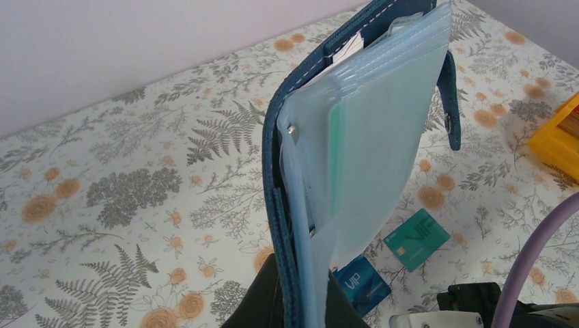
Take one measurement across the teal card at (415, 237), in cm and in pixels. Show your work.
Physical size ≈ 5.4 cm
Endpoints: (402, 223), (430, 254)
Apparent size = √((430 − 402)² + (254 − 223)²) = 42 px
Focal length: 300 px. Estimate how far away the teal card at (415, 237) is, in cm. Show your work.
Distance from the camera = focal length × physical size ÷ apparent size = 300 × 5.4 ÷ 42 = 38.6 cm
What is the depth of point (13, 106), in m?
0.436
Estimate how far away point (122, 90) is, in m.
0.517
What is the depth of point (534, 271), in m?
0.395
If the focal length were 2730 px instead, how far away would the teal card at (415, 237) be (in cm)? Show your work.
Distance from the camera = focal length × physical size ÷ apparent size = 2730 × 5.4 ÷ 42 = 351.0 cm
